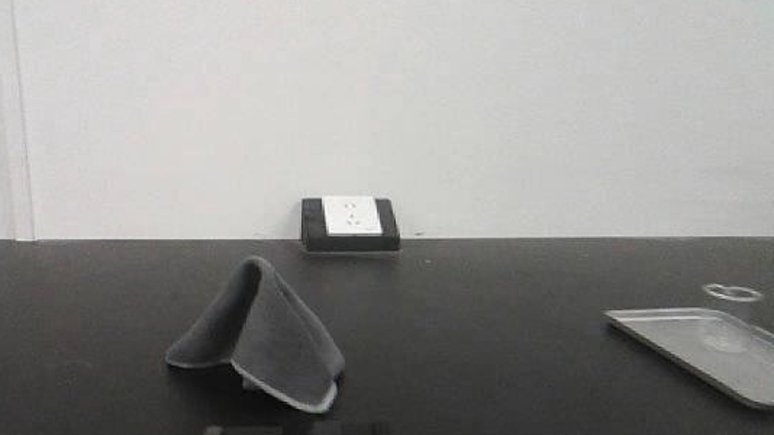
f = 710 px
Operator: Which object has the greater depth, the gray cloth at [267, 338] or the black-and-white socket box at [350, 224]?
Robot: the black-and-white socket box
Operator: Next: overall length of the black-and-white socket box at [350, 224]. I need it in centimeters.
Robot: 14.7 centimeters
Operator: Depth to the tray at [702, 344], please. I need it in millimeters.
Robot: 736 millimeters
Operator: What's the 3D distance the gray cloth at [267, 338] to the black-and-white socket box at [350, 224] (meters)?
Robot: 0.540 meters
